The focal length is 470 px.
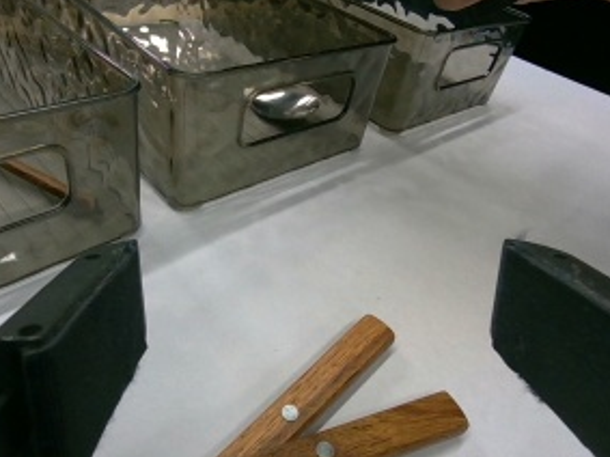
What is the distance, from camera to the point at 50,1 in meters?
0.270

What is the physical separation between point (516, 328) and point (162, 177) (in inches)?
7.68

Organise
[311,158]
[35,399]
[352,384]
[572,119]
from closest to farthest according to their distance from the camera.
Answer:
[35,399]
[352,384]
[311,158]
[572,119]

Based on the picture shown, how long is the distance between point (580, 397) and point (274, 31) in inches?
13.65

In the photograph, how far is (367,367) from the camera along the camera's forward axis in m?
0.189

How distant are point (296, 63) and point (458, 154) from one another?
17.1cm

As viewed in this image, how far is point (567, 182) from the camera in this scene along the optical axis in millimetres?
352

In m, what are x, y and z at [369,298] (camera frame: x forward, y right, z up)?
(0.225, 0.030, -0.033)

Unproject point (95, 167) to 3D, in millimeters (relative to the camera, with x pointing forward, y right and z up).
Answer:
(186, -85, 25)

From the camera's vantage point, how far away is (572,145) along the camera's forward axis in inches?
15.90

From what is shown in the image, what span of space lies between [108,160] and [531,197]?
27.2cm

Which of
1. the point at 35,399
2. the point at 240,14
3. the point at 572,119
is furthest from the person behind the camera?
the point at 572,119

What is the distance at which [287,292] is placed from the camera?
218 mm

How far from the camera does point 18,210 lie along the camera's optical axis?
22.0cm

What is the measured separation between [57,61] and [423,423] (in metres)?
0.234

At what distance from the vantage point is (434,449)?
17.2cm

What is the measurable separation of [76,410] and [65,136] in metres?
0.128

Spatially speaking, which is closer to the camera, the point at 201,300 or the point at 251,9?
the point at 201,300

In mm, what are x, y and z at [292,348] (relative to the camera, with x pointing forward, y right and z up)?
(195, -6, -50)

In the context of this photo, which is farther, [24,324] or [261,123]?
[261,123]

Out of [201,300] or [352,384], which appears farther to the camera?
[201,300]

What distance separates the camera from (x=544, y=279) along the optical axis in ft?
0.263

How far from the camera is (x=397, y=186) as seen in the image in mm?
304
